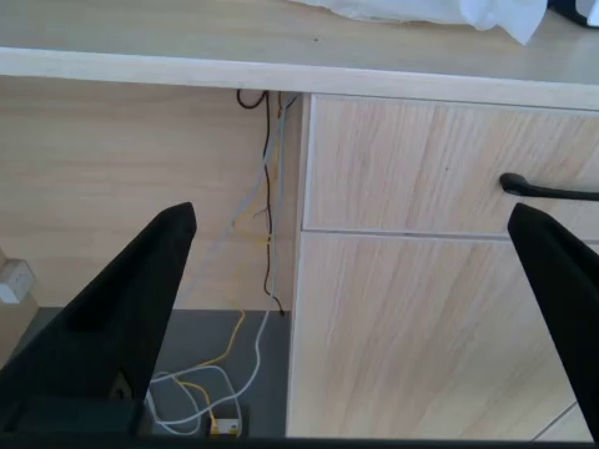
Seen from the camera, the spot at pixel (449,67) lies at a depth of 267 mm.
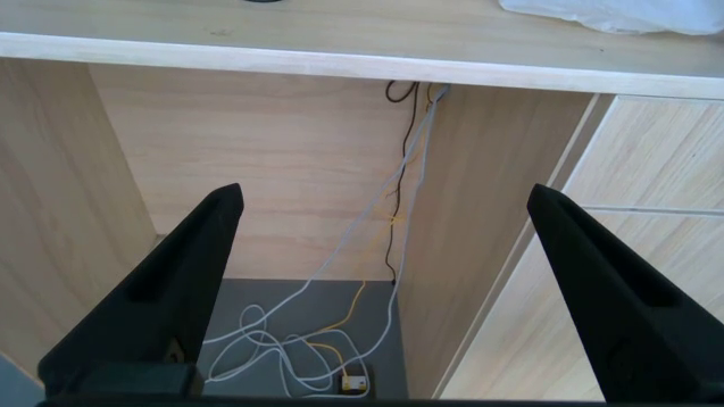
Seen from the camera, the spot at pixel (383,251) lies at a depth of 1191 mm.
